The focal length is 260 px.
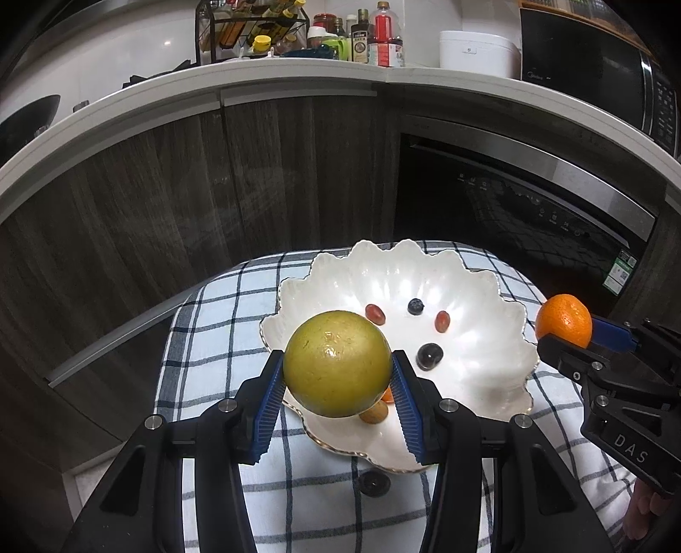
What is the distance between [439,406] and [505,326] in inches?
9.79

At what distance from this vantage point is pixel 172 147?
0.300 m

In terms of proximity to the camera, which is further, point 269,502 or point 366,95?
point 366,95

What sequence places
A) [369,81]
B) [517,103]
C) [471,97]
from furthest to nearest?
1. [369,81]
2. [471,97]
3. [517,103]

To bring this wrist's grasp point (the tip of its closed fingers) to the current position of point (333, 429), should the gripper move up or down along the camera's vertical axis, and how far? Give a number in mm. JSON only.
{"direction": "down", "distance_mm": 80}

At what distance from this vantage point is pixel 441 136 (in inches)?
18.01

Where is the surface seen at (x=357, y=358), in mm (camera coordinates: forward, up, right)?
(92, -25, 7)

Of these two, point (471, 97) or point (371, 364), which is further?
point (471, 97)

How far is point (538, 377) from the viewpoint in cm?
24.1

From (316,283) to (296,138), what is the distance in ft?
1.016

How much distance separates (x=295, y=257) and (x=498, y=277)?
345 millimetres

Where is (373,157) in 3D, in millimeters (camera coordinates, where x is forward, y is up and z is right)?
(580, 327, 90)

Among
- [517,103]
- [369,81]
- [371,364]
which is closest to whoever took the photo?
[371,364]

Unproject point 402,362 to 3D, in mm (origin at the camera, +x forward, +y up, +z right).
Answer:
(101, -29, 26)

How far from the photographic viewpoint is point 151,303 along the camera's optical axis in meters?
0.409

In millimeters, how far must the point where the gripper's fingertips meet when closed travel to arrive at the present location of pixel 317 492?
154

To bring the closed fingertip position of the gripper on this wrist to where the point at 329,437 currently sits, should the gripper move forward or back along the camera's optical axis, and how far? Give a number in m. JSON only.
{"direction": "forward", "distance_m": 0.043}

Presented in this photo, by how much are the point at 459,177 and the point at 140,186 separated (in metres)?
0.600

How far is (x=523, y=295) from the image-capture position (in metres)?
0.349

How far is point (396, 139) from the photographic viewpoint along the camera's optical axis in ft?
1.805

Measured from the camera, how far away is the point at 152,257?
0.372m

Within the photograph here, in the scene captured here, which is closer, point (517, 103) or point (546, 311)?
point (546, 311)

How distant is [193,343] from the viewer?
0.978 feet

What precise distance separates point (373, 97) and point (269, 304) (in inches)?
19.99

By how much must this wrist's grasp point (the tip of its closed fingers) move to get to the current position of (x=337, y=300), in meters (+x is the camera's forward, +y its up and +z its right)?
(0.195, 0.021, 0.001)

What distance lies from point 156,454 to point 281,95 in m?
0.503

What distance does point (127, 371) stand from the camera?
0.418 metres
